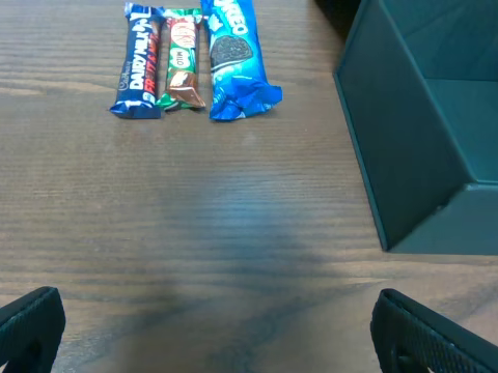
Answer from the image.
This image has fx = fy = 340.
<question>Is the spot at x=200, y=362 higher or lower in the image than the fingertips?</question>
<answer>lower</answer>
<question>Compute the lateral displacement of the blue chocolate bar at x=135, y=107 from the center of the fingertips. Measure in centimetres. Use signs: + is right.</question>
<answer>-6</answer>
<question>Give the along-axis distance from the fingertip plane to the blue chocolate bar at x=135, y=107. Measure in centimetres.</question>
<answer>19</answer>
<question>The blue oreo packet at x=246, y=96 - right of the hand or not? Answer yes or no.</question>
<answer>yes</answer>
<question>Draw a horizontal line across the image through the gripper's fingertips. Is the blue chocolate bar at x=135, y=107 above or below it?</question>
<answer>above</answer>
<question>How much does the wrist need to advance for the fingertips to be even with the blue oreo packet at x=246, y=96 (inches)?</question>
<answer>7</answer>
